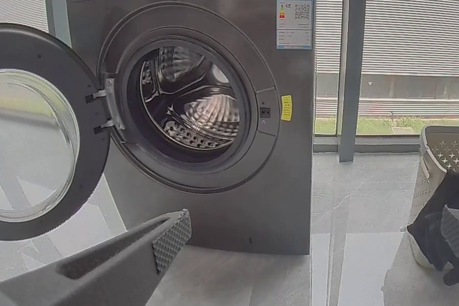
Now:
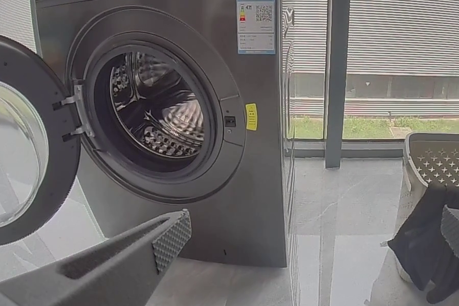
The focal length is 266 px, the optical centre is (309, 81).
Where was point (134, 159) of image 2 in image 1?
[164, 151]
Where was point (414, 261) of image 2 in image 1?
[433, 243]
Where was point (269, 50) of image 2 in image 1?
[306, 45]
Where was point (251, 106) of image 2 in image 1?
[287, 98]
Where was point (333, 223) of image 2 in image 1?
[349, 214]
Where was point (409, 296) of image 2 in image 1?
[425, 279]
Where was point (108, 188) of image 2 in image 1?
[134, 181]
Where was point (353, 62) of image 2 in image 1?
[365, 60]
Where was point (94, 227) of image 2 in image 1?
[107, 224]
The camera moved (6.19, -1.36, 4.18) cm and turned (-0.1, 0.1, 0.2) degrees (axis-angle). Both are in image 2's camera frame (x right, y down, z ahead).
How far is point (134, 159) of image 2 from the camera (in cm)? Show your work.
Match in image 1: (164, 151)
Lens distortion: too large to triangulate
Depth ~ 56.2 cm
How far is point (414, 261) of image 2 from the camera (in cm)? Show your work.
Match in image 1: (433, 243)
Lens distortion: too large to triangulate
Depth ~ 46.4 cm
